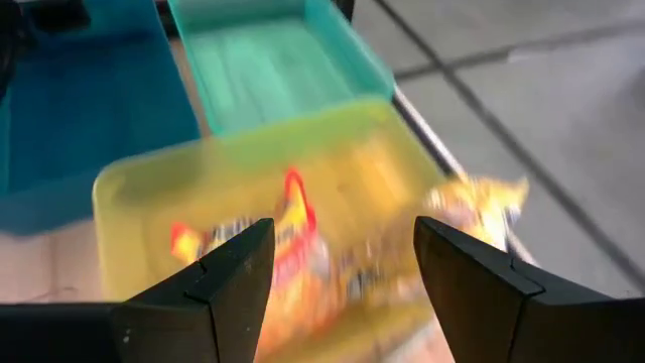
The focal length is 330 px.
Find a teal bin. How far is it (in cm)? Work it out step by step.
Position in the image: (283, 62)
Endpoints: (191, 69), (354, 32)
Size in pixels = sqrt((354 - 191)^2 + (69 - 32)^2) = 167 px
Actual size ≈ 19.7 cm
Distance from the camera = focal length * actual size / size in pixels = 330 * 19.7 / 167 = 38.9 cm
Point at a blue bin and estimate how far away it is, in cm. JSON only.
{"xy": [97, 109], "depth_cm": 35.6}
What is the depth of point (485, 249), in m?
0.079
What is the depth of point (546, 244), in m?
1.229
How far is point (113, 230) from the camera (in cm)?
23.0
